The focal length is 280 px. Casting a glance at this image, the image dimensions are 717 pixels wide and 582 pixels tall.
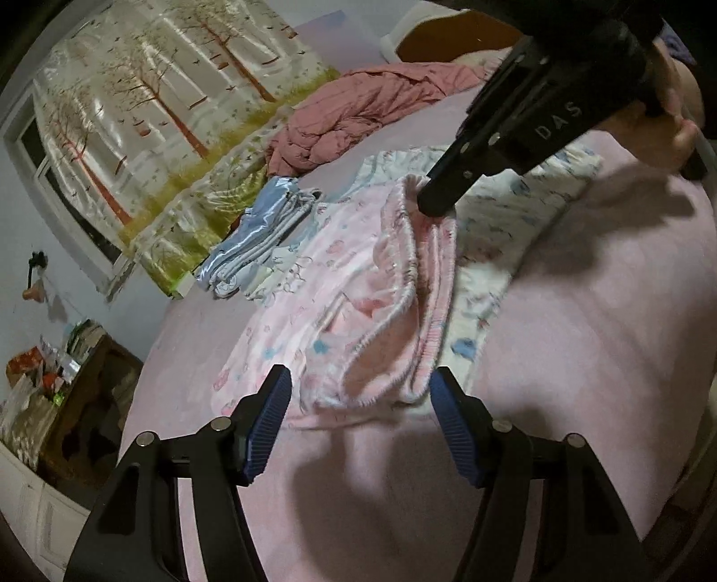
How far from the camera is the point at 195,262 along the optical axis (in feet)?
3.527

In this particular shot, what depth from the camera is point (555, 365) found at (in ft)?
0.327

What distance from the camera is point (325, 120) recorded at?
926 mm

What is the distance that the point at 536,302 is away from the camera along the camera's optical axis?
127 millimetres

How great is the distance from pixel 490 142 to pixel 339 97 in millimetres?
1148

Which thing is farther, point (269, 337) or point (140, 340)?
point (140, 340)

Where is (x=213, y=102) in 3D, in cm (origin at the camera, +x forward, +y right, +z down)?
(93.3, -68.7, -94.1)

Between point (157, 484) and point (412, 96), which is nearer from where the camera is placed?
point (157, 484)

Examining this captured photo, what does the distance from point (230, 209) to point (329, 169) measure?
2.035 feet

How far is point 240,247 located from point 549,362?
19.92 inches

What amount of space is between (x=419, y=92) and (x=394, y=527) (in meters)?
1.155

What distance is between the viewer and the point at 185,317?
652mm

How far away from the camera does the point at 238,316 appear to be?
15.28 inches

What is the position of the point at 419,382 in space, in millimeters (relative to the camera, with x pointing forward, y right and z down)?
(128, 30, 41)

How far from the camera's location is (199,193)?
1.074 metres

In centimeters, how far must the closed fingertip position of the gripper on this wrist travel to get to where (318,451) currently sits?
6.2

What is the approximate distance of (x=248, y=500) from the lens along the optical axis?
139 mm

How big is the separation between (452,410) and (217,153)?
1.388 metres

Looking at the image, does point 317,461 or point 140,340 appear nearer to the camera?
point 317,461

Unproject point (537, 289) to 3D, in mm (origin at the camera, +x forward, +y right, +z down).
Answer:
(131, 102, -5)

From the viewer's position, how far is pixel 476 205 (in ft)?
0.669

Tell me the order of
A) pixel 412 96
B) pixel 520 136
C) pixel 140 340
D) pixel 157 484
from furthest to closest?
pixel 140 340 → pixel 412 96 → pixel 520 136 → pixel 157 484

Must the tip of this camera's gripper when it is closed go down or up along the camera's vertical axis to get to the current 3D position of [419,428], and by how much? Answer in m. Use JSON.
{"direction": "down", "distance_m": 0.030}

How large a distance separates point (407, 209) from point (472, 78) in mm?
980

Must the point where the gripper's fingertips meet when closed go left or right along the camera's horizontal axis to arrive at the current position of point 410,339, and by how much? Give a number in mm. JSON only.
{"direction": "right", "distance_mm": 27}

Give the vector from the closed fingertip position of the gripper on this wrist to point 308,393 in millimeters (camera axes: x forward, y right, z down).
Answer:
(18, -27, 19)

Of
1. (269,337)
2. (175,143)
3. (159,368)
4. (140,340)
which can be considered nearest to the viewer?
(269,337)
